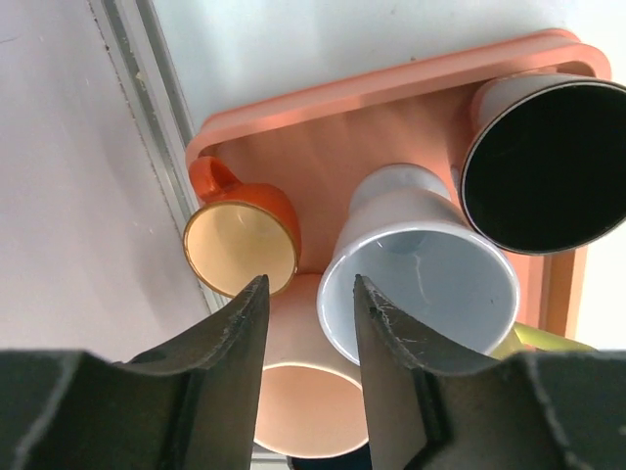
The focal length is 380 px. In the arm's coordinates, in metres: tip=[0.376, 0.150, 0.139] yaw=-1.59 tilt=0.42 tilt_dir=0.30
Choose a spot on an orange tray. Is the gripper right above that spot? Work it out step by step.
Orange tray: pixel (314, 141)
Where the gripper would land: (336, 187)
Error right in the picture ≈ -0.014 m
Error up in the picture ≈ 0.029 m
Picture right, in the arm's axes = (cos(yaw), sin(yaw)) = (cos(-1.59), sin(-1.59)) = (-0.019, -1.000)
Picture up, in the arm's axes = (-sin(yaw), cos(yaw)) = (1.000, -0.019)
Move = error right × picture right + error up × picture up = -0.014 × (-0.019, -1.000) + 0.029 × (1.000, -0.019) = (0.029, 0.013) m
Target = tip + move = (0.376, 0.150) + (0.029, 0.013) = (0.405, 0.163) m
Distance to move = √(0.029² + 0.013²) = 0.032 m
Lined up (within 0.02 m)? 0.032 ≥ 0.02, so no
